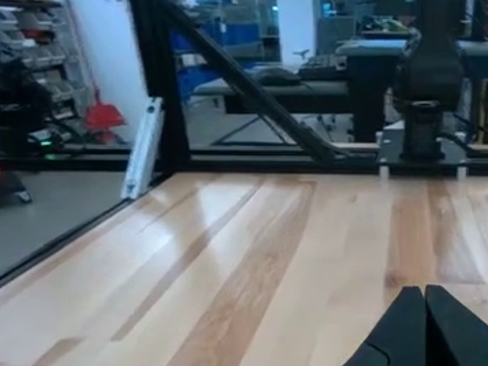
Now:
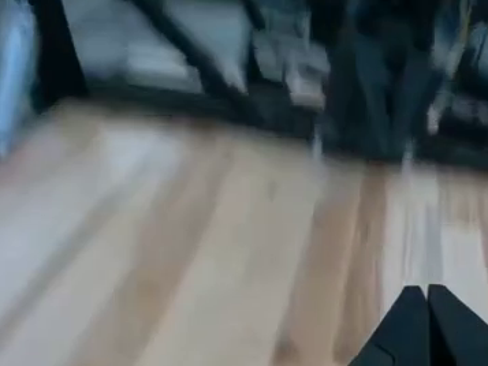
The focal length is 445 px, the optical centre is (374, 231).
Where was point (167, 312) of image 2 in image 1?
[289, 267]
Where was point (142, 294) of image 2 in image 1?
[266, 260]
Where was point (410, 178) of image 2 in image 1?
[467, 183]
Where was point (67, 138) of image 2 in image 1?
[185, 190]
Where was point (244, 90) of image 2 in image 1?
[318, 142]
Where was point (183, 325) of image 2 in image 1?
[304, 273]
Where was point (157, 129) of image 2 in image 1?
[252, 179]
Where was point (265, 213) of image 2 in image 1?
[352, 212]
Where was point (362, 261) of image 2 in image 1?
[443, 229]
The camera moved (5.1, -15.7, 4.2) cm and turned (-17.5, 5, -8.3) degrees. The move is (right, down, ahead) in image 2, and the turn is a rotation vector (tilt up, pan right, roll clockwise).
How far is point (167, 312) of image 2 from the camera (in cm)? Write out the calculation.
In image 1: (289, 267)
Lens distortion: small
With the camera's turn undone = (289, 267) rotated by (17.5, -5, 8.3) degrees = (251, 113)
Parallax in y = 113 - 312 = -199 px
Pixels from centre = 113 - 231 = -118 px
Depth = (focal length * move down - pixels from centre * move ahead) / parallax = (445 * (-15.7) - (-118) * 4.2) / (-199) = (-6986.5 - (-495.6)) / (-199) = -6490.9 / (-199) = 32.6 cm
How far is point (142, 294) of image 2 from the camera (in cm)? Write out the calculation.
In image 1: (266, 260)
Lens distortion: small
With the camera's turn undone = (266, 260) rotated by (17.5, -5, 8.3) degrees = (226, 101)
Parallax in y = 101 - 294 = -193 px
Pixels from centre = 101 - 231 = -130 px
Depth = (focal length * move down - pixels from centre * move ahead) / parallax = (445 * (-15.7) - (-130) * 4.2) / (-193) = (-6986.5 - (-546)) / (-193) = -6440.5 / (-193) = 33.4 cm
